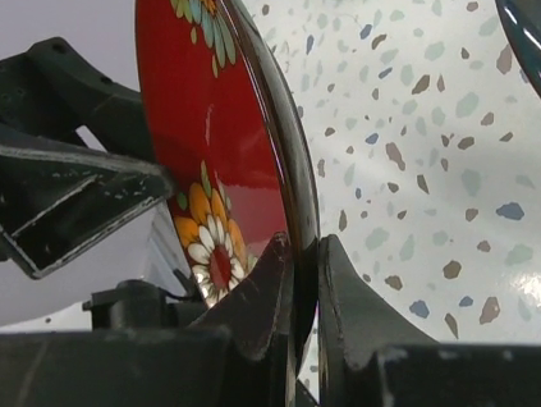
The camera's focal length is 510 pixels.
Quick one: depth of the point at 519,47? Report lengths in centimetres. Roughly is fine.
17 cm
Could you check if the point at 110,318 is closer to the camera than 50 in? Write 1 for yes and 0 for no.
1
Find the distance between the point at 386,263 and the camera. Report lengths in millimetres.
404 mm
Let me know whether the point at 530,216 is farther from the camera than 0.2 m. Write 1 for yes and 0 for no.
1
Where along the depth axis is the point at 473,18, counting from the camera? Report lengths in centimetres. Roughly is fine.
35 cm
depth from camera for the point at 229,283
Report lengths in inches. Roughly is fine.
9 in
